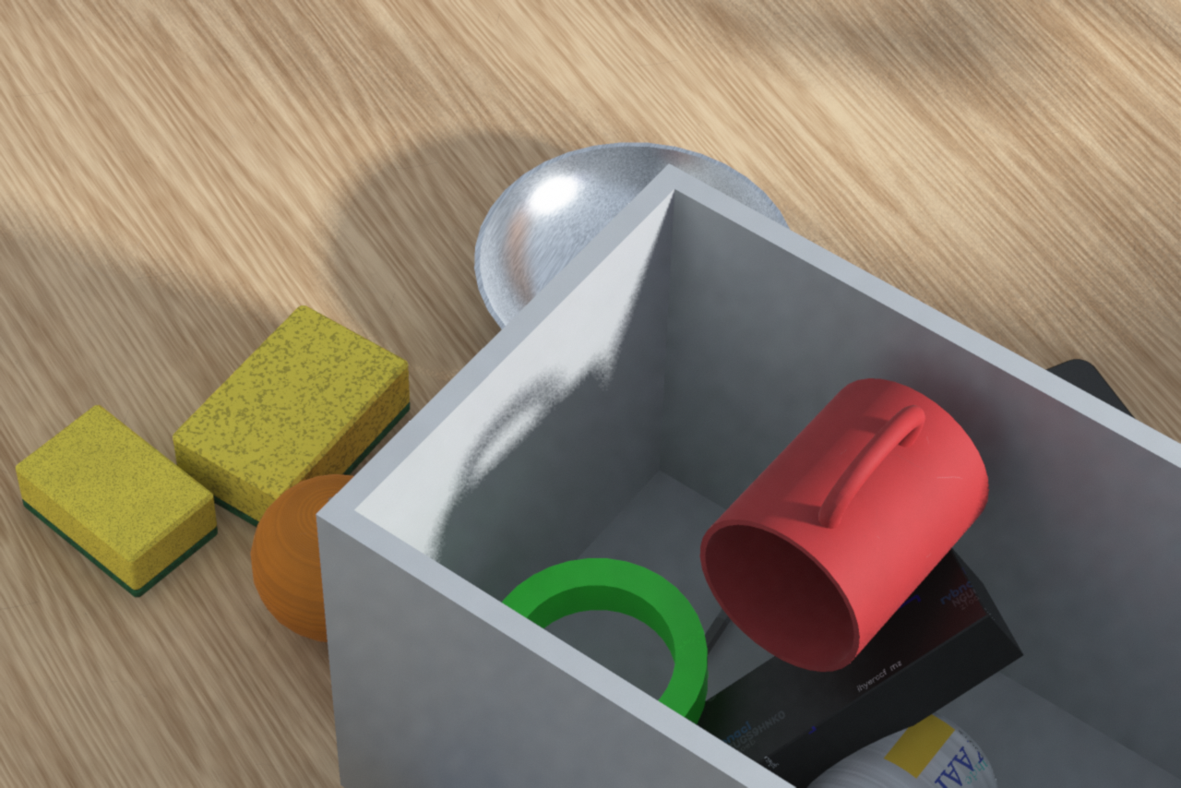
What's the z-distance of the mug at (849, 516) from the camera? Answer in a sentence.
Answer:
In this image, the depth of the mug at (849, 516) is roughly 1.33 m.
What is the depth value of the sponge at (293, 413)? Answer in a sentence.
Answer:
The range from the camera to the sponge at (293, 413) is 1.58 m.
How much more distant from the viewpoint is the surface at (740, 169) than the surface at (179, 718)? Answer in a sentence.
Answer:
The camera's distance to the surface at (740, 169) is greater than its distance to the surface at (179, 718) by 0.24 m.
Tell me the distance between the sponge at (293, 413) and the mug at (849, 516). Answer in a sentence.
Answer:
The vector from the sponge at (293, 413) to the mug at (849, 516) has a length of 0.37 m.
